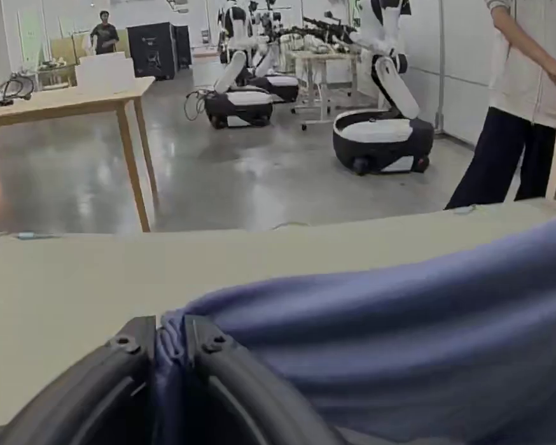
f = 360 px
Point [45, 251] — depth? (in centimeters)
83.4
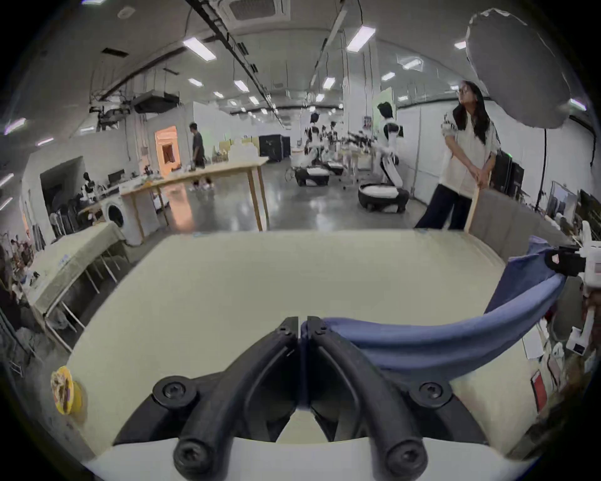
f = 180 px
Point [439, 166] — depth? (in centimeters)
206.0
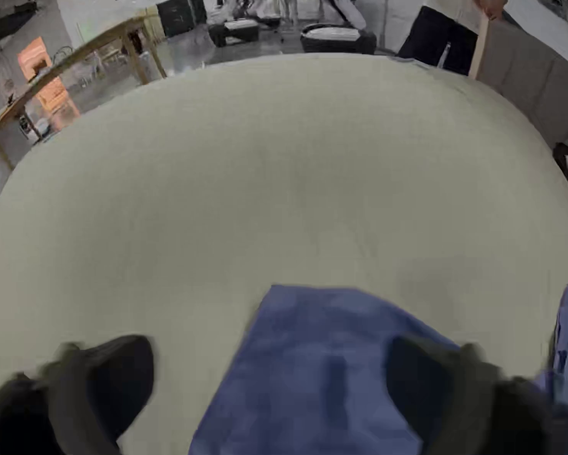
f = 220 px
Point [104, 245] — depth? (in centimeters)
17.9
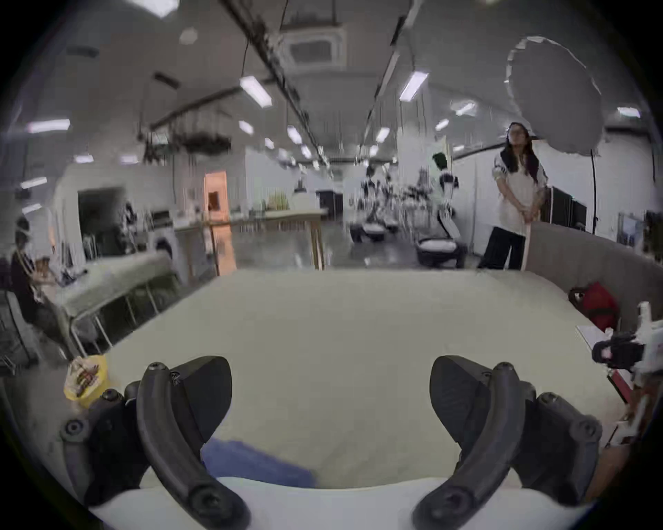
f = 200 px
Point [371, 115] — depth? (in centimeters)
582.4
